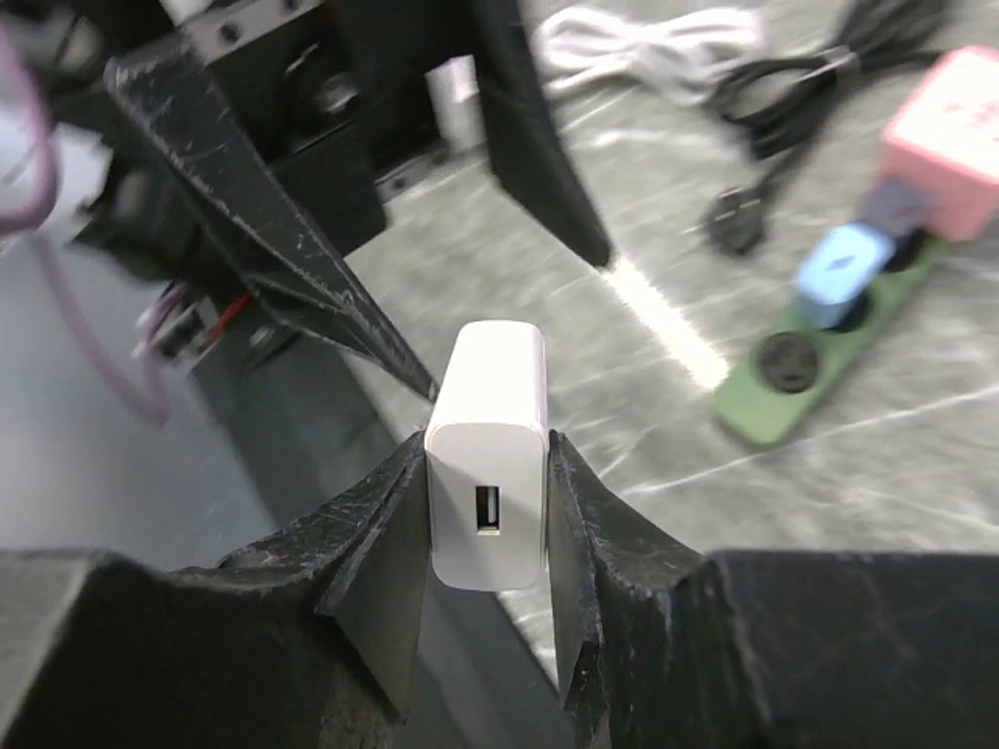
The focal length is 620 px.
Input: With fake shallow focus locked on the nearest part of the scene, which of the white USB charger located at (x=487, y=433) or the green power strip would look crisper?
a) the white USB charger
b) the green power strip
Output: a
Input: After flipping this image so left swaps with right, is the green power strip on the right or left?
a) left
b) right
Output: a
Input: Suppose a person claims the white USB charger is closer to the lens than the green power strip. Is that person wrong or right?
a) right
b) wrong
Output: a
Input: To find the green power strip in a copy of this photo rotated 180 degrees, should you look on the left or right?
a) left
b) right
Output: a
